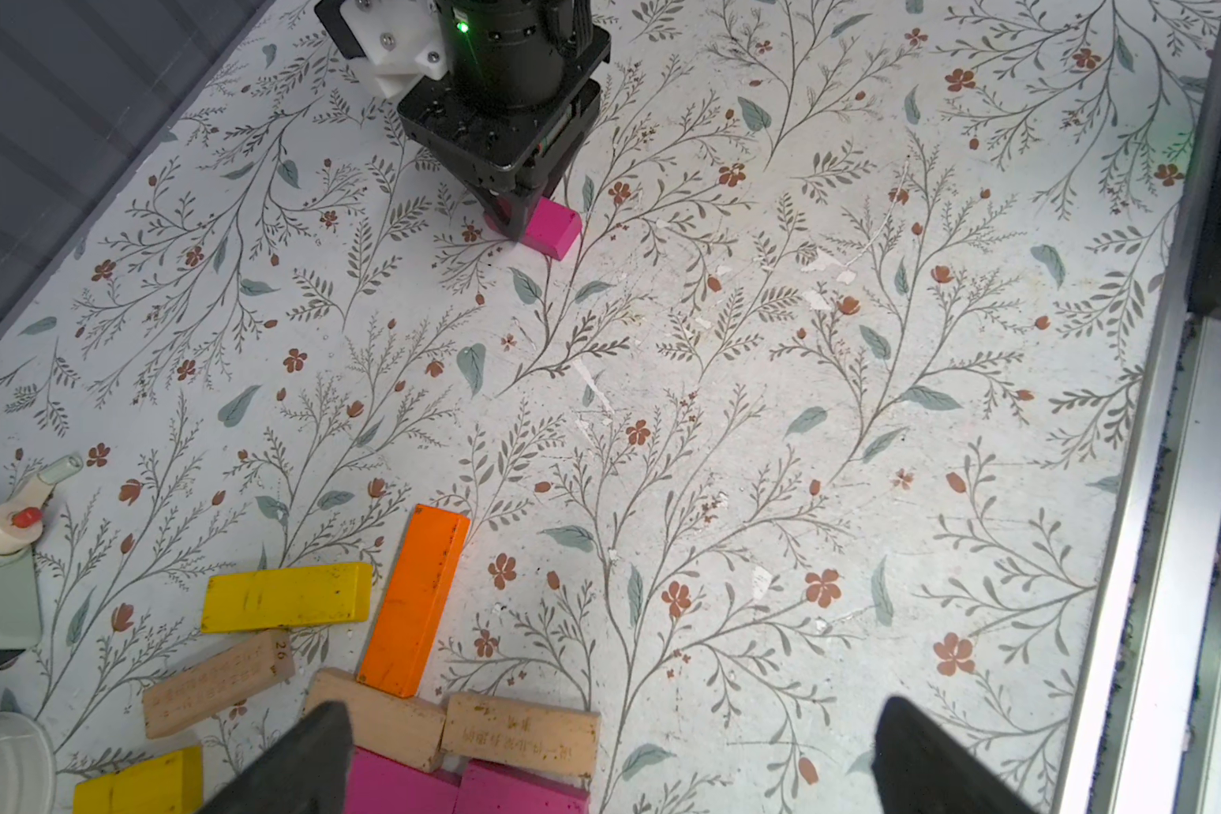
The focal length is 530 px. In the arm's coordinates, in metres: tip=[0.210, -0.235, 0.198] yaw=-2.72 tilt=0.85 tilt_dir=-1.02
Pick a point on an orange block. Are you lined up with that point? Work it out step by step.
Orange block: pixel (416, 602)
Where the gripper would land if lowered vertically: (663, 673)
Offset right in the picture ≈ -0.127 m
Offset up in the picture ≈ 0.033 m
Picture right, in the arm's axes = (cos(yaw), sin(yaw)) = (cos(-2.72), sin(-2.72)) = (-0.912, -0.409)
Picture up, in the arm's axes = (-sin(yaw), cos(yaw)) = (0.409, -0.912)
Move = offset right · picture right + offset up · picture up = -0.127 · (-0.912, -0.409) + 0.033 · (0.409, -0.912) = (0.129, 0.022) m
Target = tip + move = (0.210, -0.235) + (0.129, 0.022) = (0.339, -0.213) m
Length of the move = √(0.129² + 0.022²) = 0.131 m
Lined up (within 0.02 m)? 0.131 ≥ 0.02, so no
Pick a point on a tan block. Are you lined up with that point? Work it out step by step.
Tan block: pixel (384, 718)
Where the gripper would land if lowered vertically: (663, 673)
Offset right in the picture ≈ -0.138 m
Offset up in the picture ≈ -0.018 m
Picture right, in the arm's axes = (cos(yaw), sin(yaw)) = (cos(-2.72), sin(-2.72)) = (-0.912, -0.409)
Picture up, in the arm's axes = (-sin(yaw), cos(yaw)) = (0.409, -0.912)
Move = offset right · picture right + offset up · picture up = -0.138 · (-0.912, -0.409) + (-0.018) · (0.409, -0.912) = (0.118, 0.073) m
Target = tip + move = (0.210, -0.235) + (0.118, 0.073) = (0.328, -0.162) m
Length of the move = √(0.118² + 0.073²) = 0.139 m
Lined up (within 0.02 m)? 0.139 ≥ 0.02, so no
